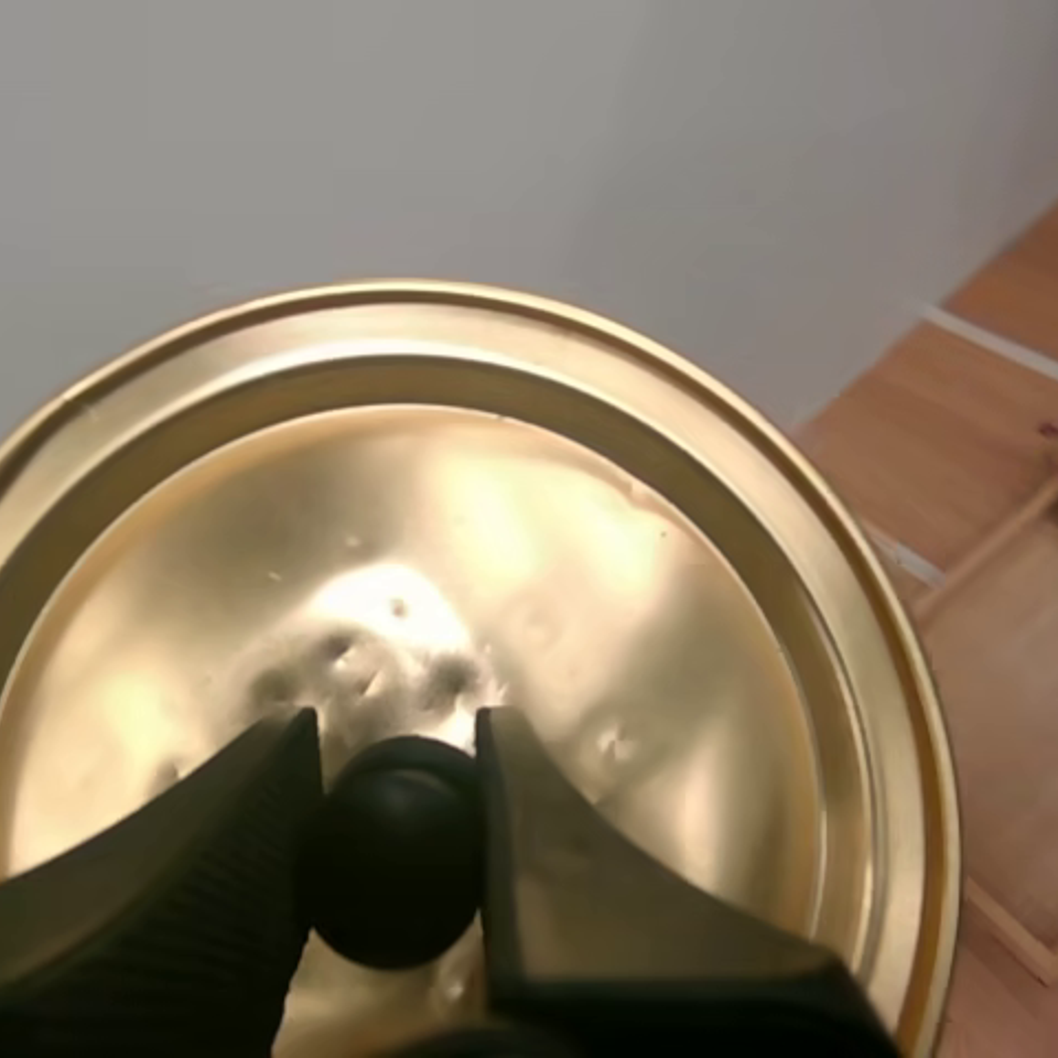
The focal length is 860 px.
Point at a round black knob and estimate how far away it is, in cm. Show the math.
Location: (393, 843)
Edge pixels: (390, 739), (390, 968)
Size in pixels = 968 - 739 = 229 px
Physical size ≈ 2.9 cm
Distance = focal length * physical size / size in pixels = 860 * 2.9 / 229 = 10.9 cm
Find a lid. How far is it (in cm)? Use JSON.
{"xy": [397, 508], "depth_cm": 14.5}
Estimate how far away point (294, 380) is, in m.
0.14
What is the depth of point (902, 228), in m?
0.50
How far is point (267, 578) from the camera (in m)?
0.14
